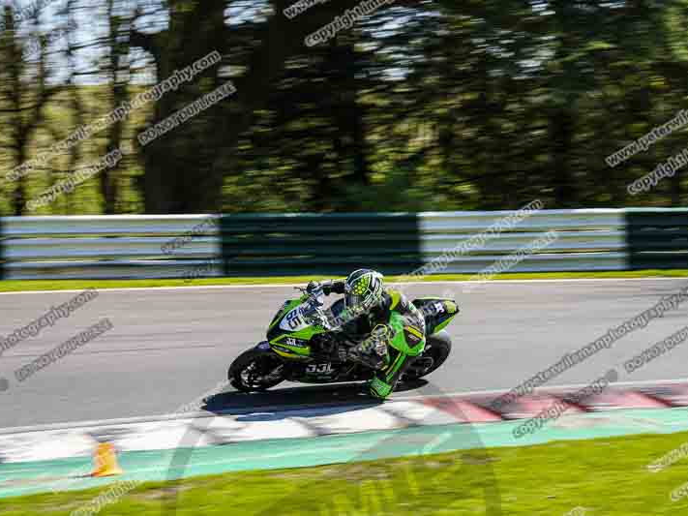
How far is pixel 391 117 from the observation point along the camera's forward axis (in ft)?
132

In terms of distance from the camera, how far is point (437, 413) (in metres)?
16.1

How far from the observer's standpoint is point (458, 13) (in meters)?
37.5

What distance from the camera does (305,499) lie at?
32.7ft

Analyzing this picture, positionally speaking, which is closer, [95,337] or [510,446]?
[510,446]

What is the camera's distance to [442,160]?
134 feet

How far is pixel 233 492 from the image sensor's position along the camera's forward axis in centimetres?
1204

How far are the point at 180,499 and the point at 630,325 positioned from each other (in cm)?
1251

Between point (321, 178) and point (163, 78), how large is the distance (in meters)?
5.96

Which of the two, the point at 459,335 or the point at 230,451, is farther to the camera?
the point at 459,335

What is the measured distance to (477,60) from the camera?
3840 cm

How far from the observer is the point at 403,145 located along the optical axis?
4060cm

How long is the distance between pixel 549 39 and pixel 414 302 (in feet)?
64.0

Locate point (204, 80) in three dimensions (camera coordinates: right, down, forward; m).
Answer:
(-2.67, -3.40, 35.39)

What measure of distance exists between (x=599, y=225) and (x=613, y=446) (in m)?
17.9

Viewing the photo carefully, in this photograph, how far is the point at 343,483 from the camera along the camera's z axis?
1194 centimetres

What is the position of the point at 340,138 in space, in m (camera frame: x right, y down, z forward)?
(-0.08, -2.59, 40.16)

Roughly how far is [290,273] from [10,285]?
16.7 ft

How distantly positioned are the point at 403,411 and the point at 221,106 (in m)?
20.0

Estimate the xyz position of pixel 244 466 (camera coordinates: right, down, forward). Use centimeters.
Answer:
(-73, 153, 1356)

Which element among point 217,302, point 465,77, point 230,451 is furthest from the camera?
point 465,77

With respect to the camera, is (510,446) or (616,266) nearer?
(510,446)

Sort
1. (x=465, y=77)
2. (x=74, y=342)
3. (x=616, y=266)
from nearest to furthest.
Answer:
(x=74, y=342), (x=616, y=266), (x=465, y=77)
